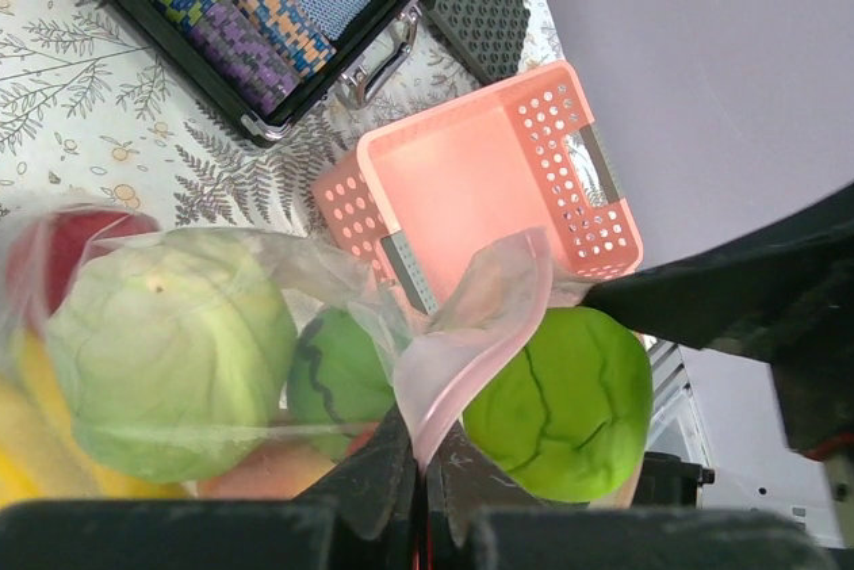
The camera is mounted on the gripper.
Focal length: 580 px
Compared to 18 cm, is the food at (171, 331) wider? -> no
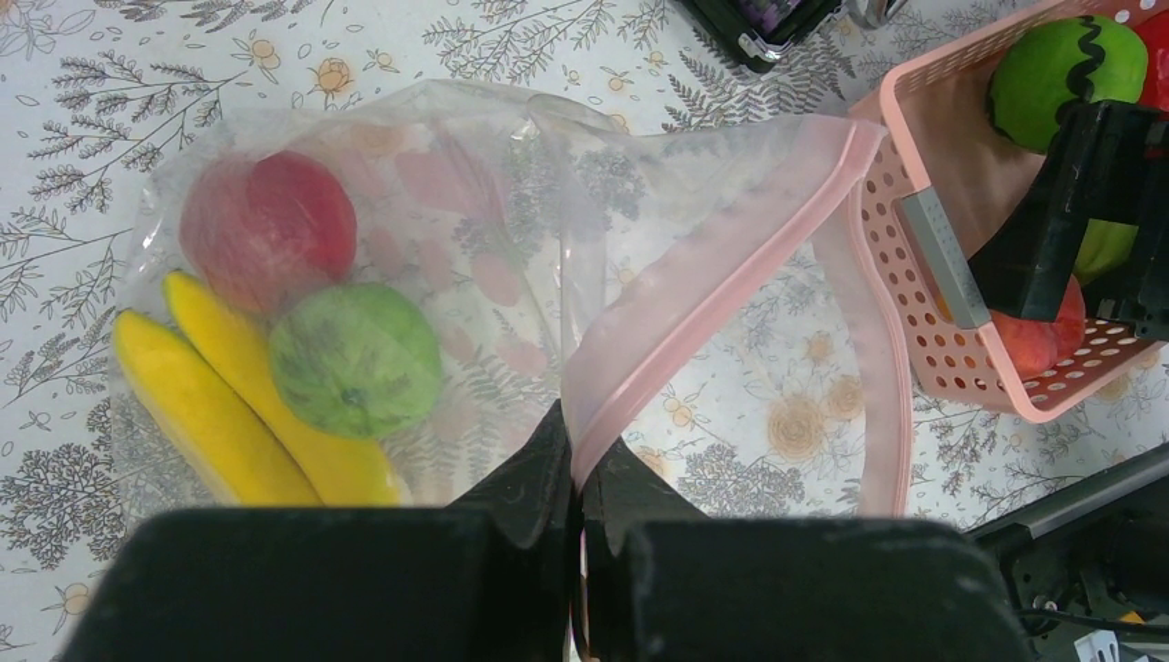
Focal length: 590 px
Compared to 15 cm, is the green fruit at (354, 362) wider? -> no
